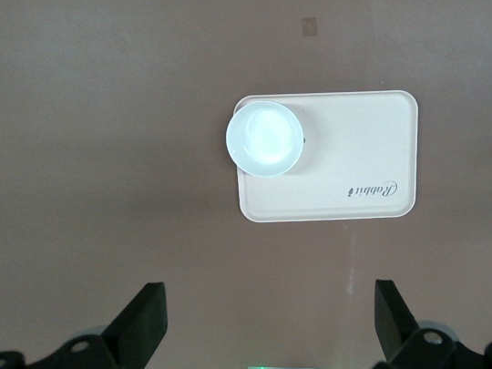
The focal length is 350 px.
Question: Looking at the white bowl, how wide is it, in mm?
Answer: 118 millimeters

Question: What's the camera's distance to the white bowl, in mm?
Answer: 579 millimeters

